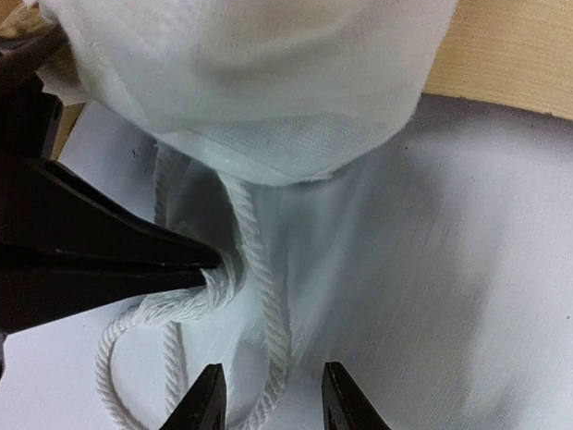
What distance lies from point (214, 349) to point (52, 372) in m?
0.117

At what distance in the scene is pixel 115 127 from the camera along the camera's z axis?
0.580ft

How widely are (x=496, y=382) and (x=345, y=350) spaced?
2.15 inches

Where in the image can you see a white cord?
[258, 272]

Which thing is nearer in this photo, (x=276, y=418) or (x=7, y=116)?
(x=7, y=116)

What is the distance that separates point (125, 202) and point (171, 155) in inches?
1.47

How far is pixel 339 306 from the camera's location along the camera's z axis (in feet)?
0.343

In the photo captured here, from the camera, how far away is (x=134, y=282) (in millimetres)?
86

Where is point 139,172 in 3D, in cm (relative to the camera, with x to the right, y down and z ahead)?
(-7.8, -2.3, 15.5)

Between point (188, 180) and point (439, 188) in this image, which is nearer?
point (439, 188)

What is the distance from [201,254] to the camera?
0.344 feet

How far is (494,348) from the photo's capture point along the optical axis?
8.3 centimetres

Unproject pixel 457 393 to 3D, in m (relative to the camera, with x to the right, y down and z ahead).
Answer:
(0.056, 0.058, 0.082)

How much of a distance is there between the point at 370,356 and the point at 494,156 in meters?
0.087

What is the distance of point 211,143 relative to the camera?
71mm

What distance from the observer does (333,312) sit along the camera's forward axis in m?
0.105

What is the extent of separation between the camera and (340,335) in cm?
10.1
